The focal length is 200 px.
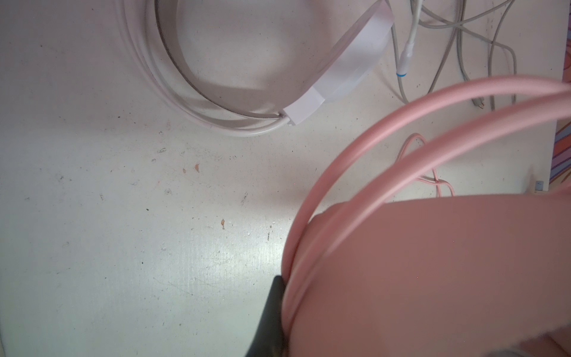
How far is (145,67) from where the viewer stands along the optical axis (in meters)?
0.185

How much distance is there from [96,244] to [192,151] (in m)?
0.117

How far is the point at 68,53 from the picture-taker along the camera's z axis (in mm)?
166

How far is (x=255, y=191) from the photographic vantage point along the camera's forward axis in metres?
0.234

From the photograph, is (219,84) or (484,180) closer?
(219,84)

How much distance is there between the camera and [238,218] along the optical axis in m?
0.230

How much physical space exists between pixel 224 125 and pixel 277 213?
0.114 metres

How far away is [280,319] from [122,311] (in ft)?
0.730

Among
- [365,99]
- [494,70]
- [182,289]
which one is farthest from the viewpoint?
[494,70]

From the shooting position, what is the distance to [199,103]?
8.04 inches

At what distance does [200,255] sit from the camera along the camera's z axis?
0.718ft

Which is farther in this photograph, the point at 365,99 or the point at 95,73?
the point at 365,99

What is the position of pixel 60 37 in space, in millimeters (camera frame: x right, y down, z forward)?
(-186, -105, 164)

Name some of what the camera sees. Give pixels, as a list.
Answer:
- headband (494, 85)

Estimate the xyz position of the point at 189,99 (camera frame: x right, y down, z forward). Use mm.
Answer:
(-98, -71, 201)

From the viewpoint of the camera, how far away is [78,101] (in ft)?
0.561

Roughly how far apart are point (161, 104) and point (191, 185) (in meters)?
0.079

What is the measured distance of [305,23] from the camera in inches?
9.28
